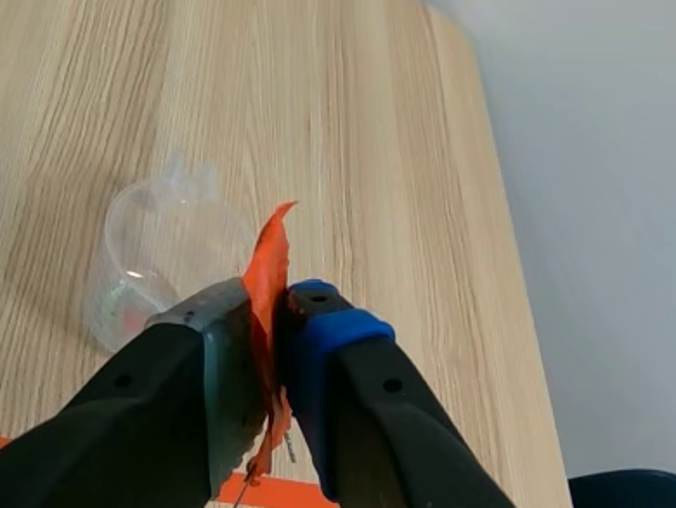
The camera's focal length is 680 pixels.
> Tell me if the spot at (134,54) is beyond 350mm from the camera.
yes
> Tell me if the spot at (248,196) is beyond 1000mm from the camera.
no
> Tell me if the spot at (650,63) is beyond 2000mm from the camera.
no
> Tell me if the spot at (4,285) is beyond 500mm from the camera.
no
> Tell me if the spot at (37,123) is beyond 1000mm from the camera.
no
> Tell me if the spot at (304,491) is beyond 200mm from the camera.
yes
